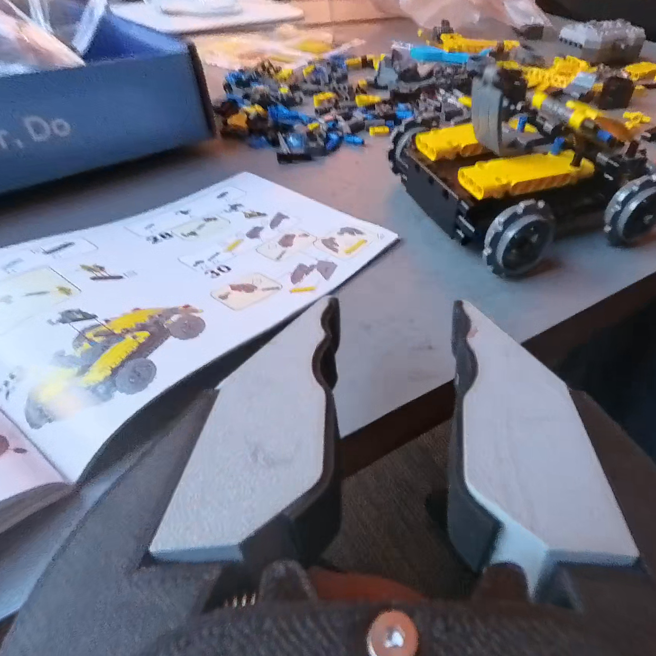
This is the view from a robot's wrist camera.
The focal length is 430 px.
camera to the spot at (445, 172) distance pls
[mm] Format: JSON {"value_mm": 228}
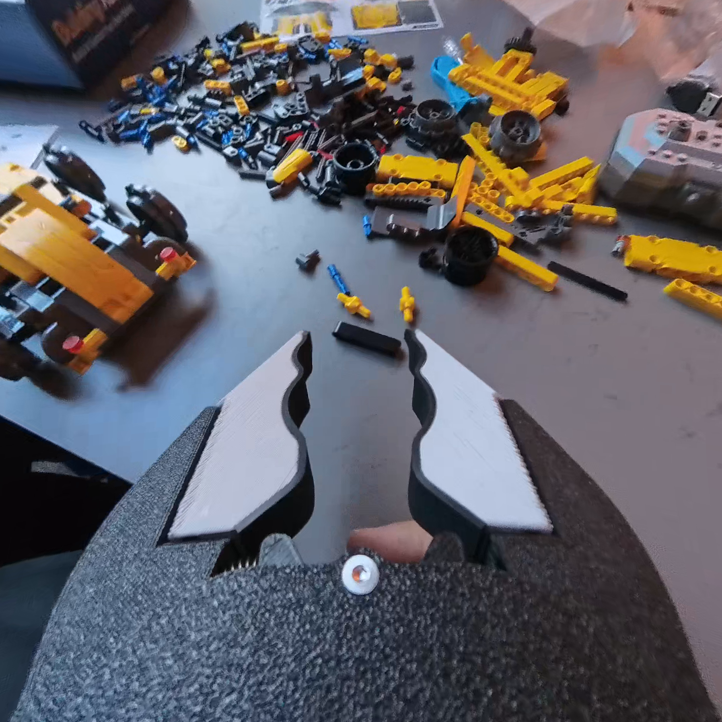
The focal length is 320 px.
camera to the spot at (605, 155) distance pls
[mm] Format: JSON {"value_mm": 249}
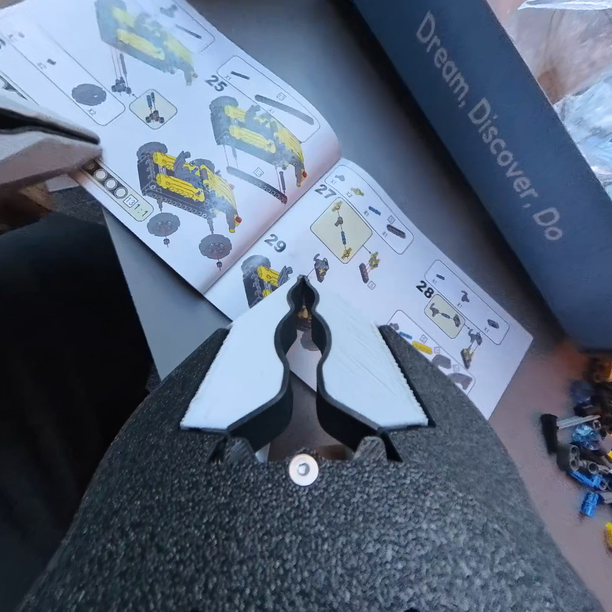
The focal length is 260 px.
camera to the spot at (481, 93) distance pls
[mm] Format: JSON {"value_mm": 144}
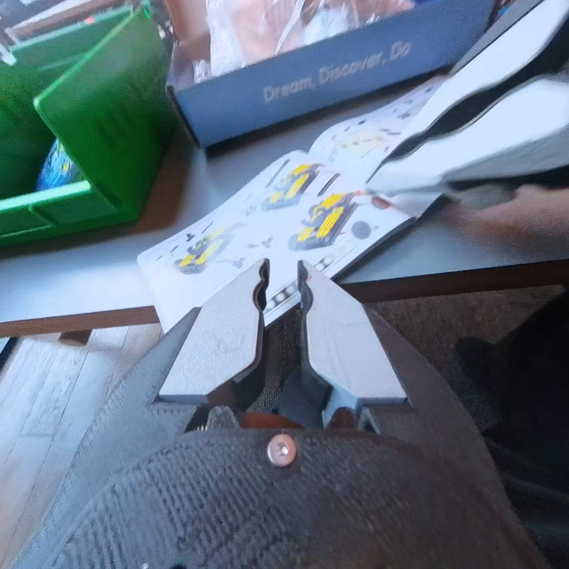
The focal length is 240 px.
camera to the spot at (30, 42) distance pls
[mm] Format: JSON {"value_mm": 317}
